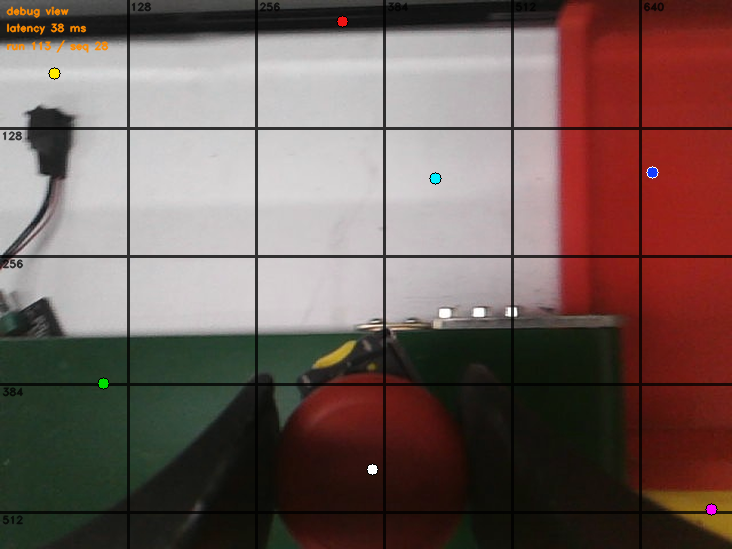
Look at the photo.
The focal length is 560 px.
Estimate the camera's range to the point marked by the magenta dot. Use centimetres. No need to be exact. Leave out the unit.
25
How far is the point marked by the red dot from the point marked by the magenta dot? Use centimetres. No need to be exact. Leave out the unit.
31
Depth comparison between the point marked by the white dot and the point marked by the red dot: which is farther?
point marked by the red dot
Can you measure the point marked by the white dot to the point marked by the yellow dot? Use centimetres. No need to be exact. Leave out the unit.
35
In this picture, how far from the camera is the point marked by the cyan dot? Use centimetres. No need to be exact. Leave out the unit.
32
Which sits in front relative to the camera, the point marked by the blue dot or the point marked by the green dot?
point marked by the green dot
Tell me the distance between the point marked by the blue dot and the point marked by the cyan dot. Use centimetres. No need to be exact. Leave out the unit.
12
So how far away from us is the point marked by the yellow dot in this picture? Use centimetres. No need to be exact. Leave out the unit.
35
